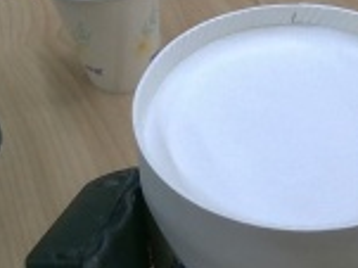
**Question:** Tell me the distance from the camera to the surface at [190, 221].
**Answer:** about 7.4 centimetres

**Question:** How far off is the lone cup at [100, 6] from whoever took this picture?
**Answer:** about 31.2 centimetres

**Question:** I want the depth gap: how far behind the surface at [351, 250] is the surface at [29, 212]?
**Answer:** about 24.3 centimetres

**Question:** what depth is the surface at [79, 264] at
**Answer:** about 6.7 centimetres

